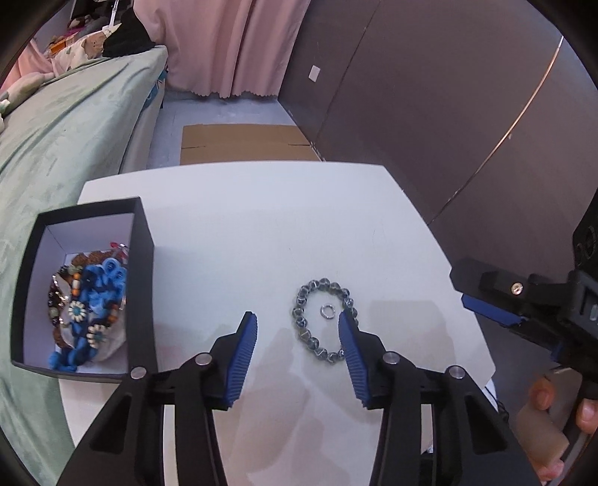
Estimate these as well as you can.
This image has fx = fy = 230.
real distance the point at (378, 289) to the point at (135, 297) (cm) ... 20.5
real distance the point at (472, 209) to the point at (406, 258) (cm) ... 43.4
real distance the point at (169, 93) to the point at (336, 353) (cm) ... 170.8
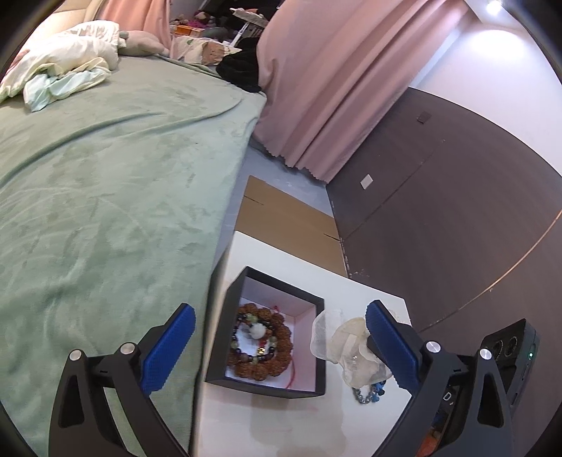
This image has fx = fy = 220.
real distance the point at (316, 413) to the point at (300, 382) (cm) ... 5.9
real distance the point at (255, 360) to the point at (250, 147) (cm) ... 162.7
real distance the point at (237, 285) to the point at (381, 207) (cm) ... 114.3
